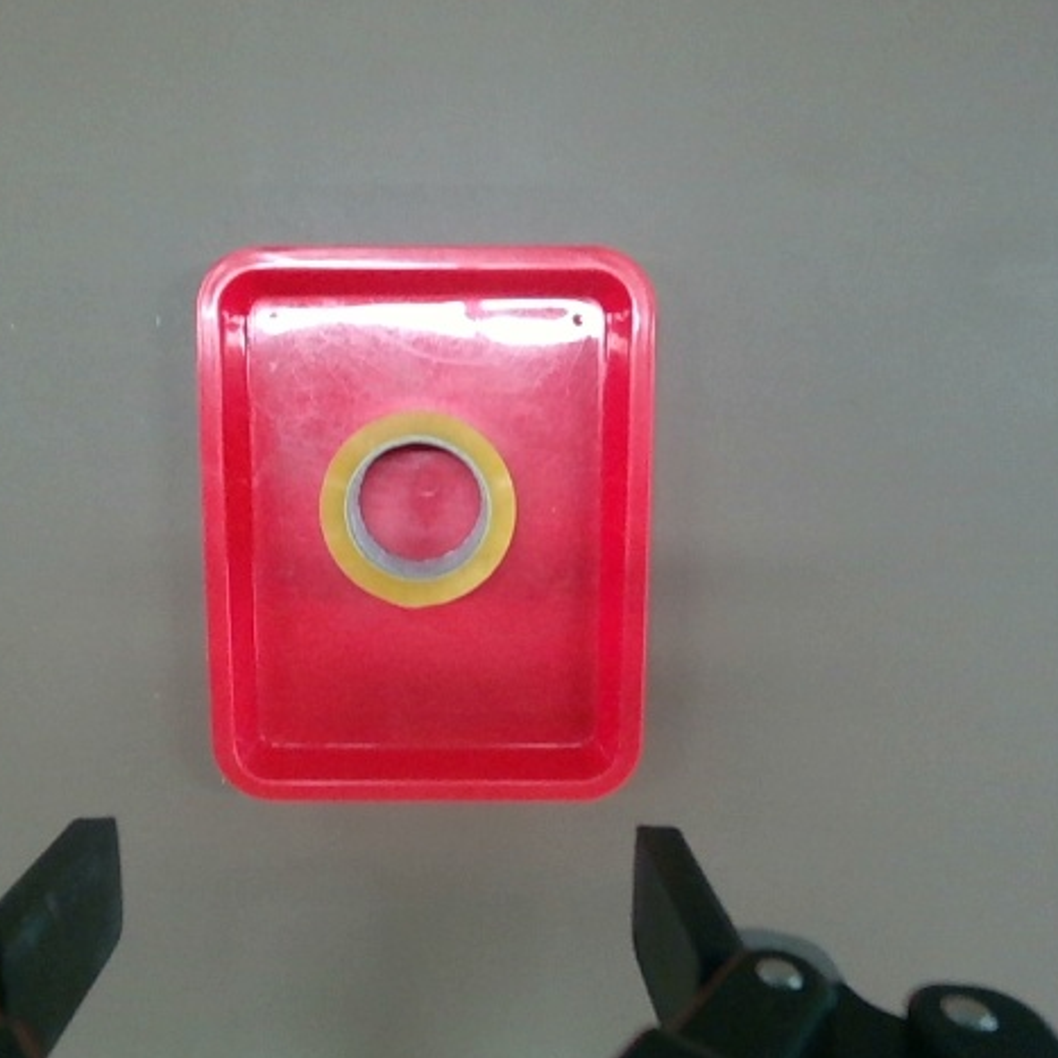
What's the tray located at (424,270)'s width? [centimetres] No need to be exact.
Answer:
26 cm
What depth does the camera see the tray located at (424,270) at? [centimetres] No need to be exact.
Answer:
50 cm
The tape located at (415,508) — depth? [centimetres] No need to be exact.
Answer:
55 cm
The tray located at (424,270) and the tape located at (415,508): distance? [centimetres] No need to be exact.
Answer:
14 cm
